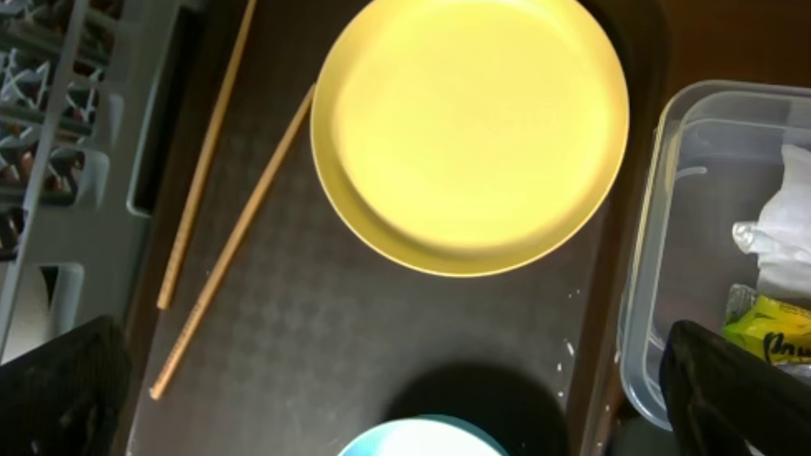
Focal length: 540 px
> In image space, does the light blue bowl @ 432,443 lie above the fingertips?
No.
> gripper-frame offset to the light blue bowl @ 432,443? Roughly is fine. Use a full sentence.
Seen from the gripper's frame, the fingertips reach the light blue bowl @ 432,443 by moving 2 cm right, 19 cm down and 14 cm forward.
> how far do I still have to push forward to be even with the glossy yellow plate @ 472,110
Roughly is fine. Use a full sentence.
Moving straight along its axis, the tool tip reaches the level of the glossy yellow plate @ 472,110 after 25 cm.
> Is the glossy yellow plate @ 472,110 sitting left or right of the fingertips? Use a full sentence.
The lateral correction needed for the glossy yellow plate @ 472,110 is to the right.
